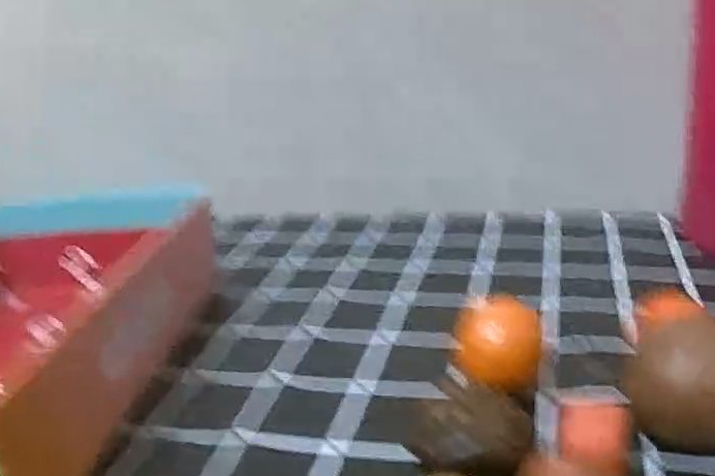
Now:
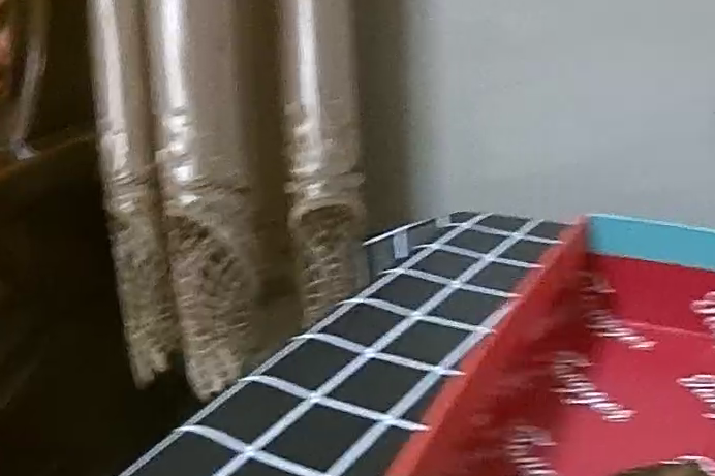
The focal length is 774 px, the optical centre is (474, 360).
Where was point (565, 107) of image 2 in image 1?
[44, 125]
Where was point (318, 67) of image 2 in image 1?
out of view
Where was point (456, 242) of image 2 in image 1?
out of view
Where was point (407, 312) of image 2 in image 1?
out of view
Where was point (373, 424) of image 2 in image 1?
out of view
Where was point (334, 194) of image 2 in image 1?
out of view
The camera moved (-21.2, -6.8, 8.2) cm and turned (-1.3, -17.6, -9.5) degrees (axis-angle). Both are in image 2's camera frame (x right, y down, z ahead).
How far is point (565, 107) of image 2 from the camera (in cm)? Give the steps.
Same point in image 1: (44, 125)
Lens distortion: too large to triangulate
Estimated depth ~ 56.2 cm
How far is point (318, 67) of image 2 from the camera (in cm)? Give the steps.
Same point in image 1: out of view, so can't triangulate
Estimated depth ~ 54.0 cm
